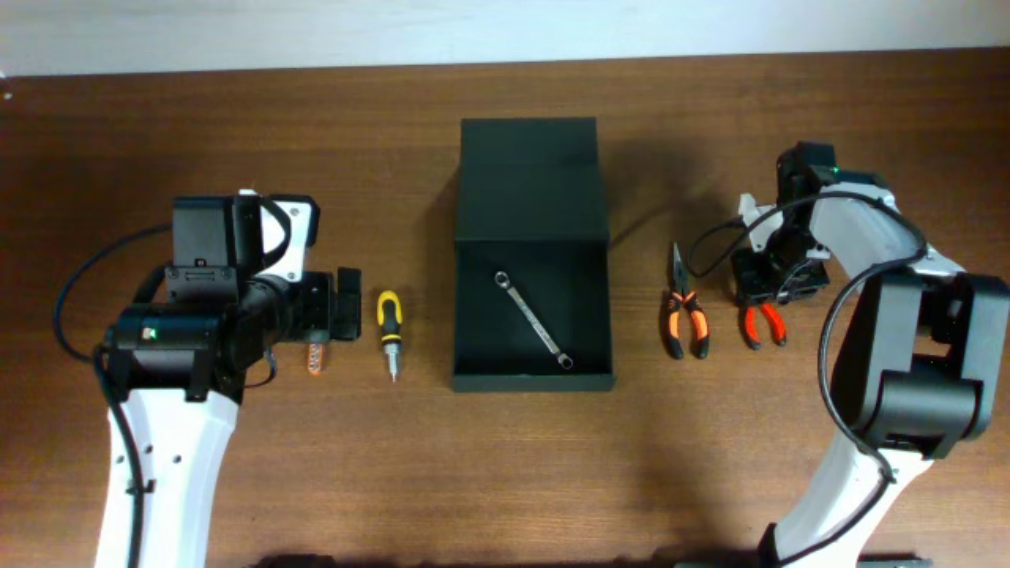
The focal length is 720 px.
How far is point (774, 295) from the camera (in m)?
0.853
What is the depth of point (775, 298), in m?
0.859
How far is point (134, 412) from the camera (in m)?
0.436
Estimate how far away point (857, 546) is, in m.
0.627
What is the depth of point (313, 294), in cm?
63.0
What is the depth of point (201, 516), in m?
0.440
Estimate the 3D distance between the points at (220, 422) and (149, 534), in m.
0.075
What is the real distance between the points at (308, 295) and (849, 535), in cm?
51.0
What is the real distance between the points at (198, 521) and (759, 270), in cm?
66.8
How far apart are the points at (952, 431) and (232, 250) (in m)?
0.534
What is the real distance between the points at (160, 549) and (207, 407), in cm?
8.3
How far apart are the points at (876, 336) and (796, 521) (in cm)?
23.9
